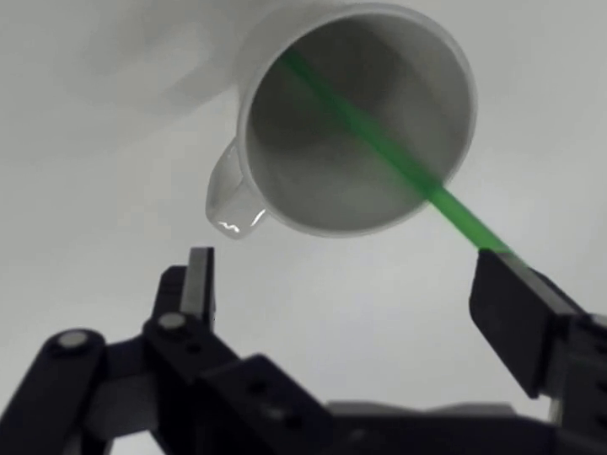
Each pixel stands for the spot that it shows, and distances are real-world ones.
Any idea how far point x=484, y=278 is from point x=258, y=291? 21.7 centimetres.
Could you estimate how far point x=163, y=63 is from the camera? 28.7 centimetres.
Tell me whether point x=384, y=443 is closer to the camera than point x=412, y=103. Yes.
How far is point x=252, y=273 from me, looking through this camera? 36.0 centimetres.
Of point x=484, y=278 and point x=366, y=279, which lies nearer to the camera? Point x=484, y=278.
Quick check: how far is point x=163, y=63 from point x=366, y=279? 18.6 centimetres.
How far away does point x=258, y=291 sit from the point where this was shot? 36.7 centimetres.
